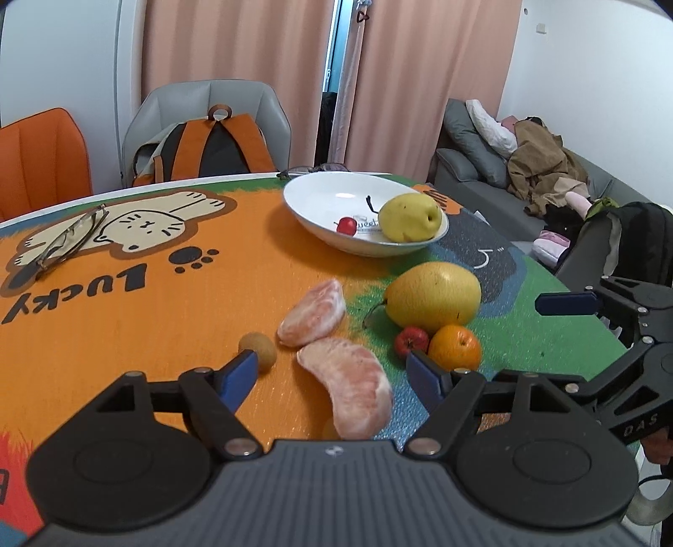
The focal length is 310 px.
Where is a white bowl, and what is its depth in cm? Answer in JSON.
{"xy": [311, 202], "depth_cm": 39.0}
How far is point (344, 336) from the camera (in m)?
0.244
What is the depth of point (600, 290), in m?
0.172
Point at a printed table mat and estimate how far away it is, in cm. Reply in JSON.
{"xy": [126, 320], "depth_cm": 21.7}
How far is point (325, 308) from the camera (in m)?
0.230
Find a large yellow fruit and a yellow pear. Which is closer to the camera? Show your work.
Large yellow fruit: at (433, 297), depth ≈ 22.1 cm
Yellow pear: at (410, 217), depth ≈ 31.7 cm
Comparison: 22.1 < 31.7
Answer: large yellow fruit
